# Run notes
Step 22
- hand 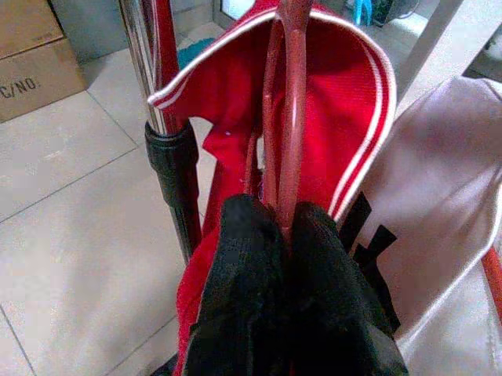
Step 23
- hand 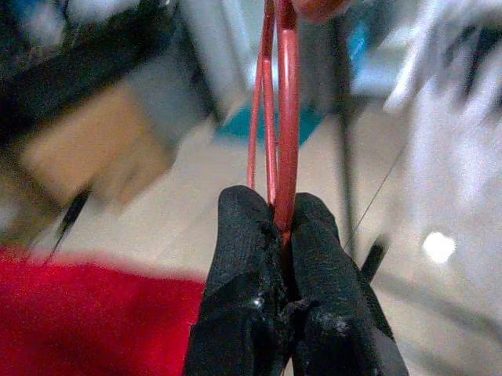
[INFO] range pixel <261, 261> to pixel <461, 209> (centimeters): 49.8
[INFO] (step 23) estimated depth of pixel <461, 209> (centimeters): 45.5
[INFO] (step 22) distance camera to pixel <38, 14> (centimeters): 94.9
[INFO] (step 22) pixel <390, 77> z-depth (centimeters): 9.7
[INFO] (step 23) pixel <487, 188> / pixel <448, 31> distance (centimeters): 20.0
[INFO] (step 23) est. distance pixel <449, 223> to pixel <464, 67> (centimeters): 24.1
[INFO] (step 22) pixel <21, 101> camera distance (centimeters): 108.8
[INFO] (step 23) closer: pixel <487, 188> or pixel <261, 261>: pixel <261, 261>
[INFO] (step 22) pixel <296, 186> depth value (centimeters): 8.5
